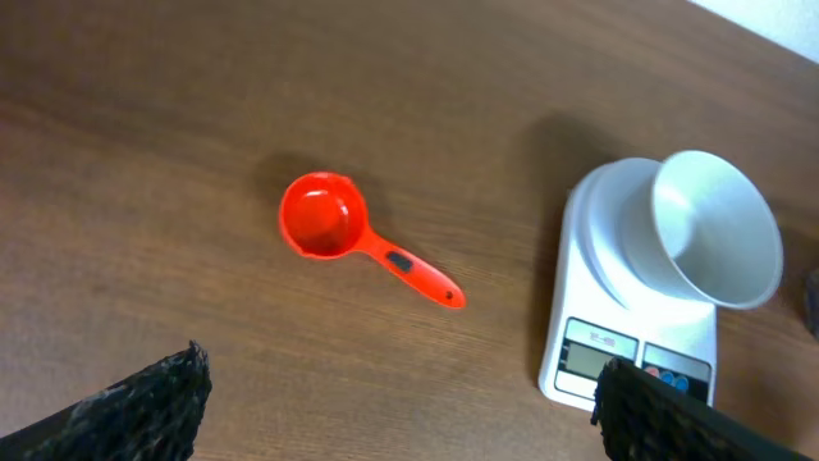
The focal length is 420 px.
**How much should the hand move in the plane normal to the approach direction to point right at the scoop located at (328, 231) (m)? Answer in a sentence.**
In the end effector's frame, pointing the fingers straight at the scoop located at (328, 231) calls for a shift of 0.058 meters to the left and 0.059 meters down.

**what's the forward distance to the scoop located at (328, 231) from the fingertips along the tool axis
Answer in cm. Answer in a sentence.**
Along the gripper's pointing direction, the scoop located at (328, 231) lies ahead of the fingertips by 19.7 centimeters.

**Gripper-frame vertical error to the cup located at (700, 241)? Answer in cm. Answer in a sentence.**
The up/down move of the end effector in its own frame that lines it up with the cup located at (700, 241) is 8.8 centimeters down.

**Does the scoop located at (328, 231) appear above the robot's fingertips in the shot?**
Yes.

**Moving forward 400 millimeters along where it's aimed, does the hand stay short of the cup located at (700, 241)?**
No.

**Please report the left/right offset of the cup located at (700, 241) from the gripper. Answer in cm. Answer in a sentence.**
The off-center distance of the cup located at (700, 241) from the gripper centerline is 24.5 centimeters to the right.

